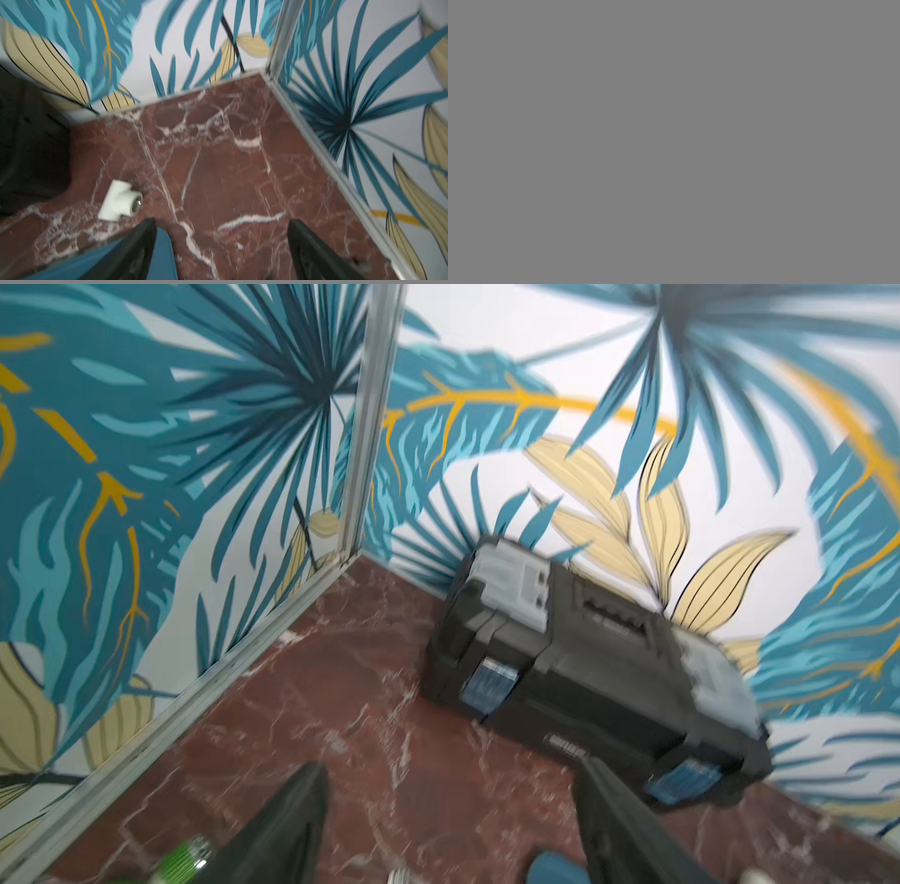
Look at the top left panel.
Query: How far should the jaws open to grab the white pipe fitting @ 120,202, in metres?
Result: 0.061 metres.
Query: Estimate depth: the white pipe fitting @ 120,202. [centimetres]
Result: 27.4 centimetres.
